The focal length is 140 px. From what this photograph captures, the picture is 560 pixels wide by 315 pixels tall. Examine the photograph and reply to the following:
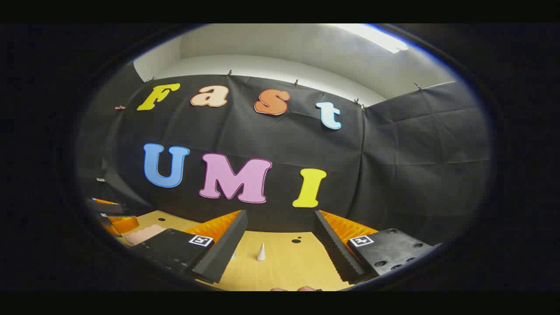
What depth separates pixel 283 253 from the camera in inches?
23.68

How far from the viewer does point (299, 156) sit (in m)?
0.79

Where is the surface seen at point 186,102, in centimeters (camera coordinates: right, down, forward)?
(-54.6, -38.7, 59.5)

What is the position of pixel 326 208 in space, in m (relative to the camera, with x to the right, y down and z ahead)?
(0.309, 0.365, 0.850)

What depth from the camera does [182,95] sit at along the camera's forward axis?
587 millimetres

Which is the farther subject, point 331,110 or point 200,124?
point 331,110

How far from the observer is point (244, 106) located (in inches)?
28.69

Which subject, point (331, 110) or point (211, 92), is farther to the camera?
point (331, 110)

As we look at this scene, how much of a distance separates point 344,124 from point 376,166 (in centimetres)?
43.3

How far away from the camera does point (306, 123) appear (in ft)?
2.68

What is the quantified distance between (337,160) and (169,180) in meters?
1.02

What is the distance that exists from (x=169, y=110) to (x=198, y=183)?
518 mm

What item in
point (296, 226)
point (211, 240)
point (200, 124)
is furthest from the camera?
point (296, 226)

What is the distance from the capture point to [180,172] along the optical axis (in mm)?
595

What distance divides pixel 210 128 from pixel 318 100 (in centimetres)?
74.7

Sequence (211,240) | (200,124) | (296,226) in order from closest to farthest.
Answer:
(211,240)
(200,124)
(296,226)

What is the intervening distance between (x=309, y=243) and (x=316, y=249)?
0.07m

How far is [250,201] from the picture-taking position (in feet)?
2.35

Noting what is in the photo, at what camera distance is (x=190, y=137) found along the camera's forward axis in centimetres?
61.2

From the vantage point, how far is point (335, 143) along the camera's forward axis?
87.0cm

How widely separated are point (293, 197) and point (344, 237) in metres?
0.73

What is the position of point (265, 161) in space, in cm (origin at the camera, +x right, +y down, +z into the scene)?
(-8.1, 0.3, 73.1)

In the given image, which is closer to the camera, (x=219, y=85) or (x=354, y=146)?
(x=219, y=85)
